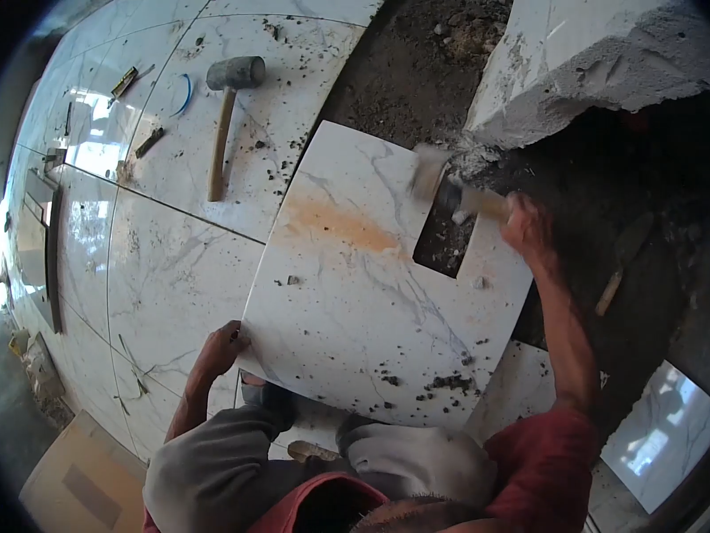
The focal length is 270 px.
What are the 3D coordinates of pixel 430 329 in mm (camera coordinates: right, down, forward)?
(135, 114, 470)

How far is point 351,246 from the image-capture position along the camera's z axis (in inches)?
18.34

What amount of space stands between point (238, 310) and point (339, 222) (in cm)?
28.4

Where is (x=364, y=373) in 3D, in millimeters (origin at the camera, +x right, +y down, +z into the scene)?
(15, 195, 474)

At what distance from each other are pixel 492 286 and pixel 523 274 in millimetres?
73

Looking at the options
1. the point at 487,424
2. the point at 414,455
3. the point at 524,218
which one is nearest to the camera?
the point at 414,455

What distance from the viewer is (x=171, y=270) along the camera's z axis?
534 millimetres

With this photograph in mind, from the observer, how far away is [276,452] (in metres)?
0.543

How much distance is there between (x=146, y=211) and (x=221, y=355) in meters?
0.426

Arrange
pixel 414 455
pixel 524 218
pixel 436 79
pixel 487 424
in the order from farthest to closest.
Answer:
pixel 487 424, pixel 436 79, pixel 524 218, pixel 414 455

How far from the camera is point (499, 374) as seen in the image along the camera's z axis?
0.521m

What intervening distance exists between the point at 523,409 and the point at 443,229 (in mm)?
530

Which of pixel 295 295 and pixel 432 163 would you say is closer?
pixel 432 163

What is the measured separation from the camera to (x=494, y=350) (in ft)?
1.541

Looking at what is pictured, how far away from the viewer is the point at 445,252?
0.499 meters

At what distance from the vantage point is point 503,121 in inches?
11.12

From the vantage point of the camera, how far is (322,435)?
0.582m

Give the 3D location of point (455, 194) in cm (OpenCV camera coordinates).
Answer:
(18.6, -13.7, 47.2)

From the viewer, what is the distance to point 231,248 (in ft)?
1.674

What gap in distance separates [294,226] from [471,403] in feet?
1.614

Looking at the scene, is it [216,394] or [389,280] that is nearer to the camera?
[389,280]

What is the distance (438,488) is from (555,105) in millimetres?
396

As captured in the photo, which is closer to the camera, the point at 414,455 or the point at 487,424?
the point at 414,455
